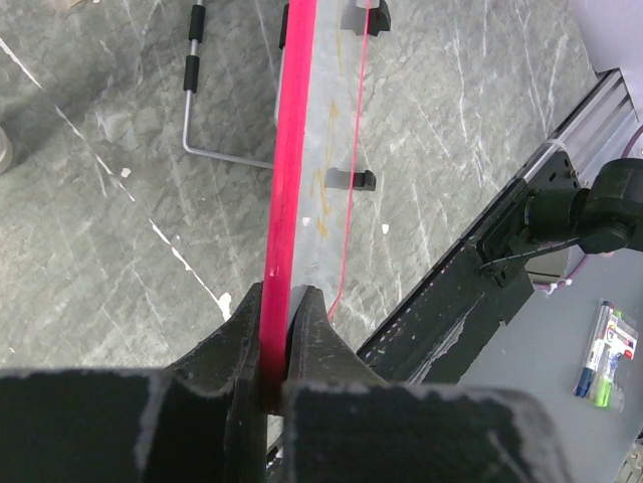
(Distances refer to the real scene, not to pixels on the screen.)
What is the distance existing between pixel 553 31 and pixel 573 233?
279 millimetres

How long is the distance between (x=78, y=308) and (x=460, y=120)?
0.418m

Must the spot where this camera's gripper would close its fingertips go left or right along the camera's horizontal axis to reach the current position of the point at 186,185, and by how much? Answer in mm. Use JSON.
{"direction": "left", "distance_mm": 94}

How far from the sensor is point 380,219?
0.433 m

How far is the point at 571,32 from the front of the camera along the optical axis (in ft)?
1.937

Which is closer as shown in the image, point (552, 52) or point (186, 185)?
point (186, 185)

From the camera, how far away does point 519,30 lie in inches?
21.13

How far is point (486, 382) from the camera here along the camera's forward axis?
0.518 meters

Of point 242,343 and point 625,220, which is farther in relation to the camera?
point 625,220

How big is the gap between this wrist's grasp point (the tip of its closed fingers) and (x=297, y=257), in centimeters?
4.9

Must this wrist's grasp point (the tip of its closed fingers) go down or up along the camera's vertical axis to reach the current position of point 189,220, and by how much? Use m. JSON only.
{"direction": "up", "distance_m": 0.035}

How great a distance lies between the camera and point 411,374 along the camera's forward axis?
458mm

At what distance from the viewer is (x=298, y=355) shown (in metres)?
0.085

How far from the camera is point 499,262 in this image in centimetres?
50.5

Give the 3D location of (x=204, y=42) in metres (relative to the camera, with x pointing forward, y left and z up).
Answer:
(0.339, 0.093, 0.157)

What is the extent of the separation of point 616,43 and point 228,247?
0.628 metres

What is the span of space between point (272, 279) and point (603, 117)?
0.701 meters

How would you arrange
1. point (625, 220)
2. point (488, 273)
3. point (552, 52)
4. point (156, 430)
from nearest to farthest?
point (156, 430)
point (625, 220)
point (488, 273)
point (552, 52)

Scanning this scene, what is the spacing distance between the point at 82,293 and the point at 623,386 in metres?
0.758

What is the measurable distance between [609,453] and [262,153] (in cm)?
70.2

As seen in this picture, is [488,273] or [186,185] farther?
[488,273]

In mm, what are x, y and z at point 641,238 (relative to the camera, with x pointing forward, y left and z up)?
(423, -305, 2)

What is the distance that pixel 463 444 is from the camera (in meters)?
0.031

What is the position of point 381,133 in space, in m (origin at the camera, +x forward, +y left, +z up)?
(0.431, -0.058, 0.106)

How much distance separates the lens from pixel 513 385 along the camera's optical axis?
54.5 cm

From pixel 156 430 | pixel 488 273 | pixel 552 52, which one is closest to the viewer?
pixel 156 430

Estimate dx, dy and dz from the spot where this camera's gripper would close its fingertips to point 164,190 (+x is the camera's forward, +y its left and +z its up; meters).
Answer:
(0.178, 0.108, 0.057)
